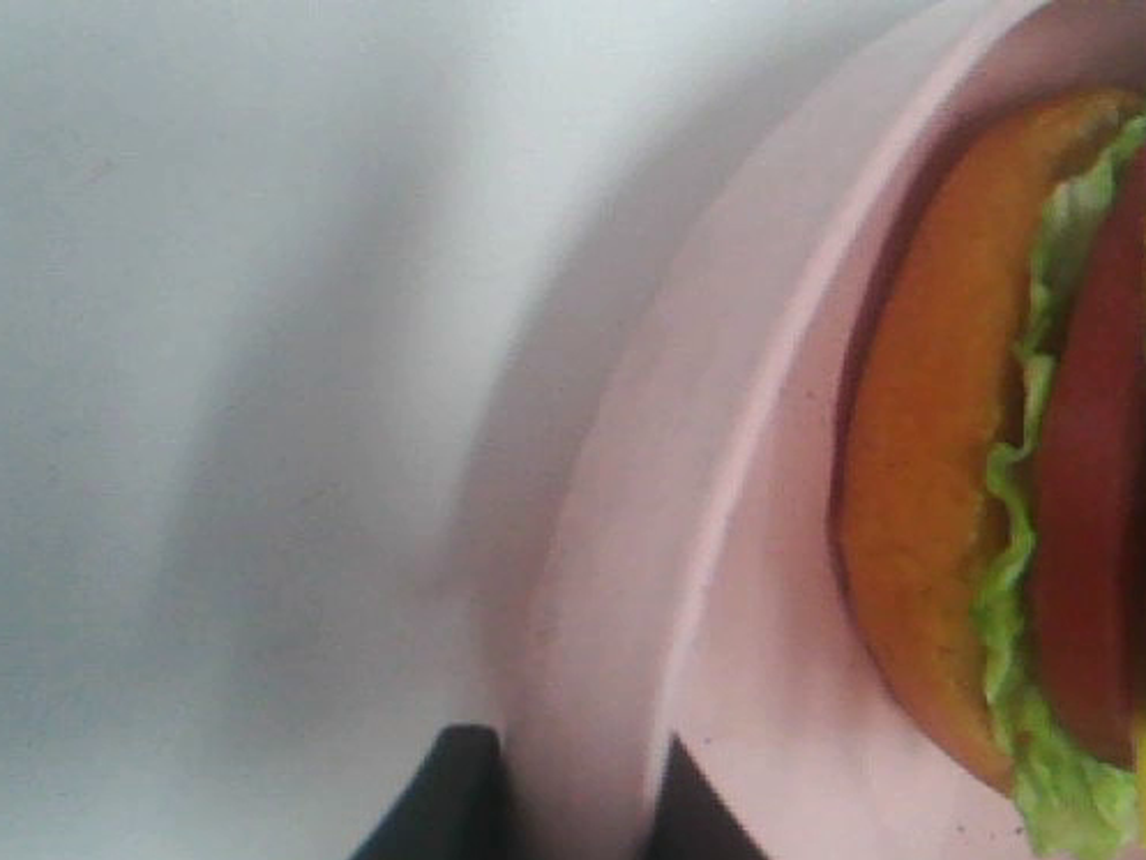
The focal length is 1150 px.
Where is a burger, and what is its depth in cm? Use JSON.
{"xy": [1066, 519], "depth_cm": 13.2}
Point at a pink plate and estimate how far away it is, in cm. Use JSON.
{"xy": [688, 616], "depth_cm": 9.5}
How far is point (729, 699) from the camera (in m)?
0.154
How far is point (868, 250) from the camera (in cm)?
14.8
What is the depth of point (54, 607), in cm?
10.9
